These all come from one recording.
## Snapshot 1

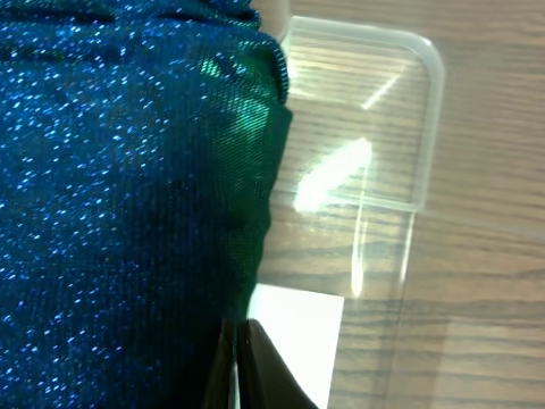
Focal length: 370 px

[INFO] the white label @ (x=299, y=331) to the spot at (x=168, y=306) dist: 7.9 cm
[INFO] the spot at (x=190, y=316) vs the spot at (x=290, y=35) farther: The spot at (x=290, y=35)
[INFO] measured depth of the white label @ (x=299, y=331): 16.3 cm
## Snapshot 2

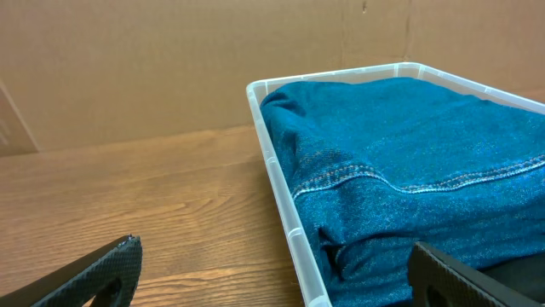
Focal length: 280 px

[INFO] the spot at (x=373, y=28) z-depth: 57.3 cm
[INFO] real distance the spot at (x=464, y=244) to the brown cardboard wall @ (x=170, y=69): 54.7 cm
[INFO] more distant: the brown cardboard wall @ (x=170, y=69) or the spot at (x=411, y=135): The brown cardboard wall @ (x=170, y=69)
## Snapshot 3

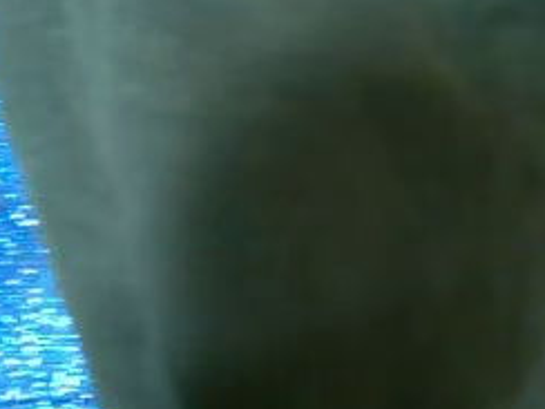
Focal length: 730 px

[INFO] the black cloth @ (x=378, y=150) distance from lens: 12.3 cm
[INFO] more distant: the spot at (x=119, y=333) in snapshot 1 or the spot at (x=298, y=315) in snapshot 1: The spot at (x=298, y=315) in snapshot 1
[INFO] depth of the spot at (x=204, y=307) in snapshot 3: 12.1 cm
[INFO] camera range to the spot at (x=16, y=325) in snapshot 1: 9.4 cm
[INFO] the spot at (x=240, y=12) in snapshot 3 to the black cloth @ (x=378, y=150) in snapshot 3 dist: 3.3 cm
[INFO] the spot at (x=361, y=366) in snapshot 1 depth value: 16.8 cm
